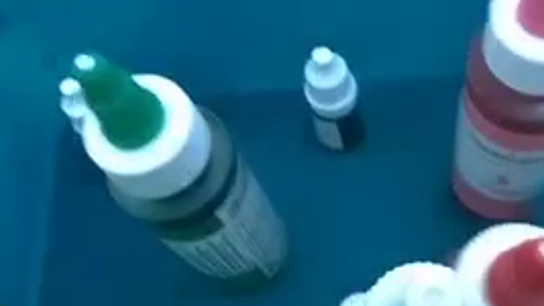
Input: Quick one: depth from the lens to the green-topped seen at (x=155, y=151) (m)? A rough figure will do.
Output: The distance between the lens and the green-topped seen at (x=155, y=151) is 0.16 m.
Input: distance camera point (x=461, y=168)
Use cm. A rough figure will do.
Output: Point (x=461, y=168) is at a depth of 22 cm.
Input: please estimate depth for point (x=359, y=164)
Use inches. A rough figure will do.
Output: The estimated depth of point (x=359, y=164) from the camera is 10 in.
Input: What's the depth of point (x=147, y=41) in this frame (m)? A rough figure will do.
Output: Measured from the camera, point (x=147, y=41) is 0.25 m away.
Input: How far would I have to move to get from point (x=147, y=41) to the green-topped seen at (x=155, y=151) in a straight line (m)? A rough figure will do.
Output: Between point (x=147, y=41) and the green-topped seen at (x=155, y=151), the distance is 0.11 m.
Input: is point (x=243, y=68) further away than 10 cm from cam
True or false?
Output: True
